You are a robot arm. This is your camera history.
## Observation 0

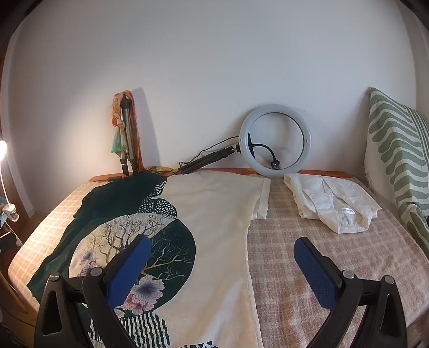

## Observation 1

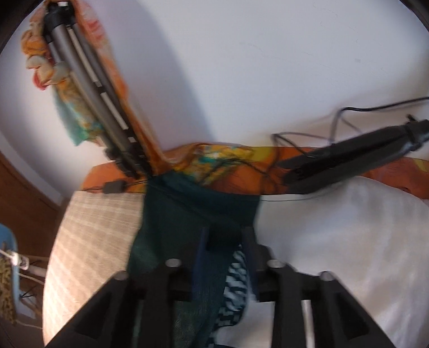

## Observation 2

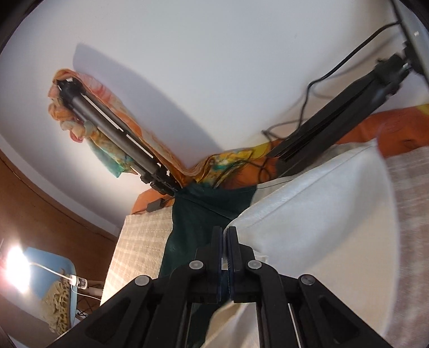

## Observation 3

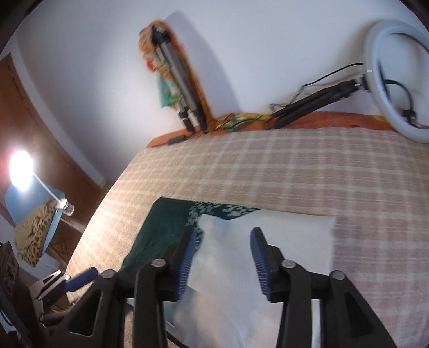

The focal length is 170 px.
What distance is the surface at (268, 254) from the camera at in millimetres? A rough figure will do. 79 mm
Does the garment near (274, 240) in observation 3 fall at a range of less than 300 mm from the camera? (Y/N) Y
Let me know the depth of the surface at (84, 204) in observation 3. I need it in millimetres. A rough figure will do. 1169 mm
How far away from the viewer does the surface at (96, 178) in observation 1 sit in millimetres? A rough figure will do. 349 mm
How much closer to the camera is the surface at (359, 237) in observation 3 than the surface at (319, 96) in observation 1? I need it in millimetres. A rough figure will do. 31 mm
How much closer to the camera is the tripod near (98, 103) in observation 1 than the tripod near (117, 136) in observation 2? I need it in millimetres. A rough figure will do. 82 mm
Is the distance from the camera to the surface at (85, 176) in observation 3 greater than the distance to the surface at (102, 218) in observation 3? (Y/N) Y
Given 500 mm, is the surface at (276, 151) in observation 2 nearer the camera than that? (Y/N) Y
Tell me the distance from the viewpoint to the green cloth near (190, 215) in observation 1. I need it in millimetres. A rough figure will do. 183 mm
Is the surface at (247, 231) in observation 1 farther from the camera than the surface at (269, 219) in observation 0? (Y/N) N
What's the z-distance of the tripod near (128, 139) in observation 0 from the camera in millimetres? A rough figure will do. 622 mm
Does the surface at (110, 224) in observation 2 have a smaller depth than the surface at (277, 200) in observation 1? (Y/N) N
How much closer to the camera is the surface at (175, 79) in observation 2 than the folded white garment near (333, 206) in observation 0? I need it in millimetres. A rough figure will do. 140 mm
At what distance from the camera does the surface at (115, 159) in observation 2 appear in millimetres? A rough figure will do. 251 mm
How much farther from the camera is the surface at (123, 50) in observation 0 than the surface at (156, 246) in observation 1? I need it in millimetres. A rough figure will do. 340 mm
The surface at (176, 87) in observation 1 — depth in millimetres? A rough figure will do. 200 mm
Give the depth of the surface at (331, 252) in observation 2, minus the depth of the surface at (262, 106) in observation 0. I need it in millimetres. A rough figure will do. -455 mm
